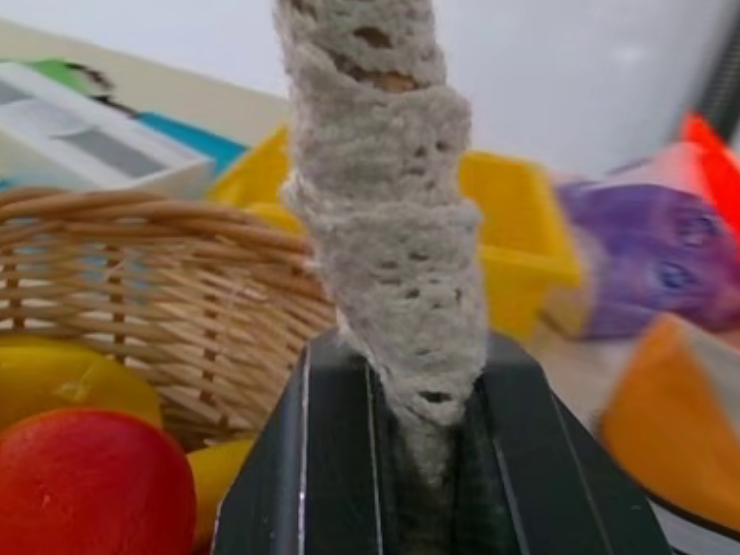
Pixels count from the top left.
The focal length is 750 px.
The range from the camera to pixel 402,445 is 7.1 centimeters.
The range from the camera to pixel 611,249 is 41.3 centimeters.
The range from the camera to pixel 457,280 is 7.0 centimeters.
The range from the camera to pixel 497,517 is 6.0 centimeters.
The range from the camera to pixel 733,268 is 41.8 centimeters.
